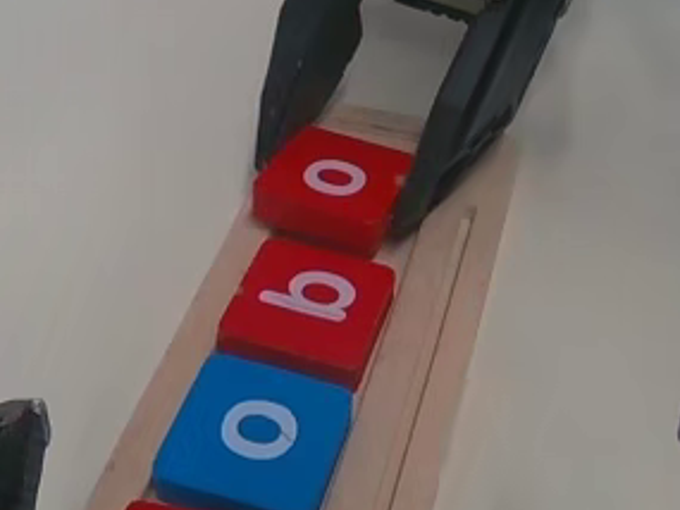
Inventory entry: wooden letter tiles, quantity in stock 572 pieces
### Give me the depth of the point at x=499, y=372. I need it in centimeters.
Estimated at 21.2 centimetres.

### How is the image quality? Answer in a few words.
Slightly soft and low resolution

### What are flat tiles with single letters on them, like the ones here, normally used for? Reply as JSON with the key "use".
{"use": "learning letters and spelling words"}

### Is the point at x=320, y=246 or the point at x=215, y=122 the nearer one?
The point at x=320, y=246, I think.

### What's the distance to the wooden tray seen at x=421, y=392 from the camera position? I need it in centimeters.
The wooden tray seen at x=421, y=392 sits about 19.6 centimetres away.

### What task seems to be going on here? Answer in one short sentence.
A gripper is placing or picking up a lettered tile on a wooden board.

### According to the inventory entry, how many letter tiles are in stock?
572 pieces

